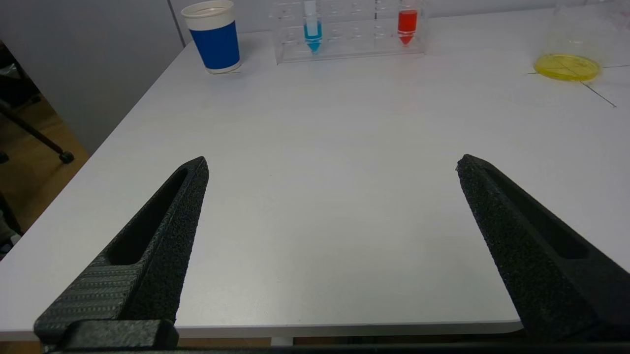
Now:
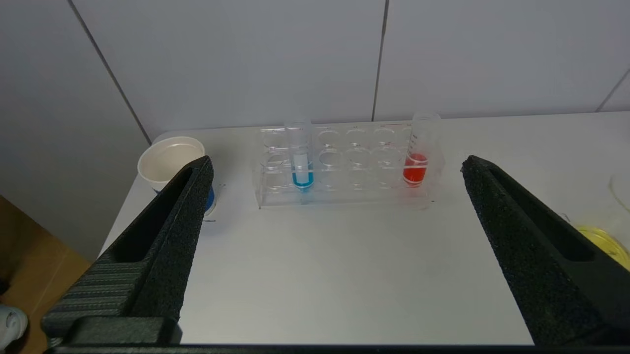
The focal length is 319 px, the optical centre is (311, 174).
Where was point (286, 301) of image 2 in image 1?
[297, 98]
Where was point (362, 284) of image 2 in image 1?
[361, 87]
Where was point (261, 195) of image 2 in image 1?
[279, 48]
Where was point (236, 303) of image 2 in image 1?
[257, 102]
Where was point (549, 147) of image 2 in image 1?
[535, 17]
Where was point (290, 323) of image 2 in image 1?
[300, 108]
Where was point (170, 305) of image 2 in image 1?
on the gripper
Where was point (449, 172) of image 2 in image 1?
[442, 34]
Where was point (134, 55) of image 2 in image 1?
out of view
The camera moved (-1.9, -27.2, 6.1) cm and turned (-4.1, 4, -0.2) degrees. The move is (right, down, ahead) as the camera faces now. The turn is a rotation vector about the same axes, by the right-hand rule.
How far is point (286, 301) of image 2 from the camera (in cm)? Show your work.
Same point in image 1: (297, 98)
Lens distortion: small
Without the rotation = (297, 98) rotated by (4.1, -4, 0.2) degrees = (274, 73)
Shift in y = 73 - 301 = -228 px
Pixels from centre = 73 - 174 = -101 px
Depth = (focal length * move down - pixels from centre * move ahead) / shift = (319 * (-27.2) - (-101) * 6.1) / (-228) = (-8676.8 - (-616.1)) / (-228) = -8060.7 / (-228) = 35.4 cm
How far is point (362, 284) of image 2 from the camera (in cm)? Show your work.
Same point in image 1: (361, 87)
Lens distortion: small
Without the rotation = (361, 87) rotated by (4.1, -4, 0.2) degrees = (340, 63)
Shift in y = 63 - 284 = -221 px
Pixels from centre = 63 - 174 = -111 px
Depth = (focal length * move down - pixels from centre * move ahead) / shift = (319 * (-27.2) - (-111) * 6.1) / (-221) = (-8676.8 - (-677.1)) / (-221) = -7999.7 / (-221) = 36.2 cm
